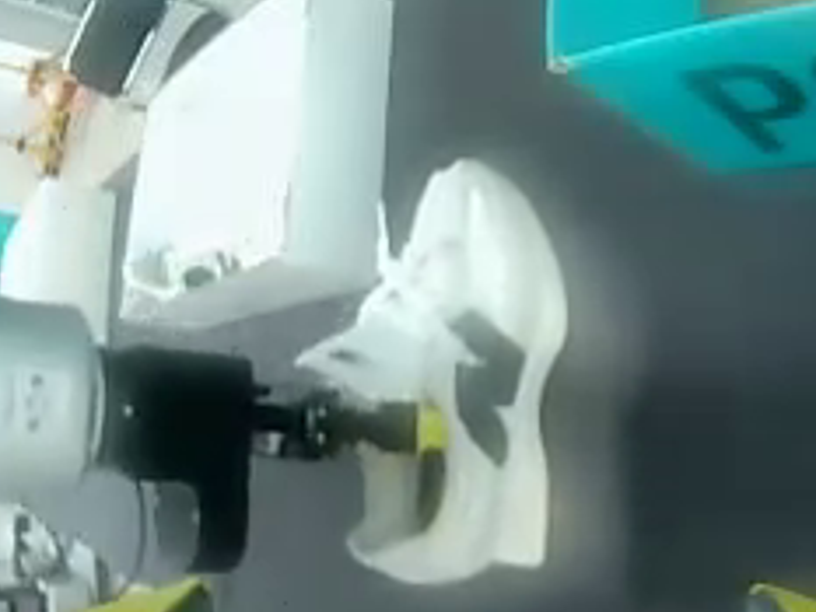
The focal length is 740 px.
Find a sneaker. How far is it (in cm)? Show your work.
Position in the image: (460, 330)
Edges: (410, 582), (449, 167)
Span in pixels = √((449 - 410)² + (582 - 167)²) = 417 px
Real span ≈ 27.6 cm
Depth = focal length · real span / span in pixels = 740 · 27.6 / 417 = 49.0 cm
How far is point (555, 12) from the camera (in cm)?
31.8
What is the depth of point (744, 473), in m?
0.393
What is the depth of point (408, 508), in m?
0.436
